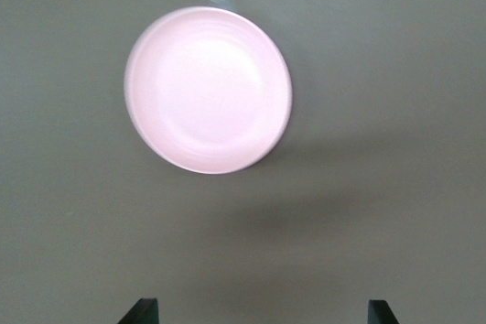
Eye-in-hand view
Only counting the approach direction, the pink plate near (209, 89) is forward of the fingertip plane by 29.4 cm.
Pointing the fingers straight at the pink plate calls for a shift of 8.8 cm left and 14.3 cm up.
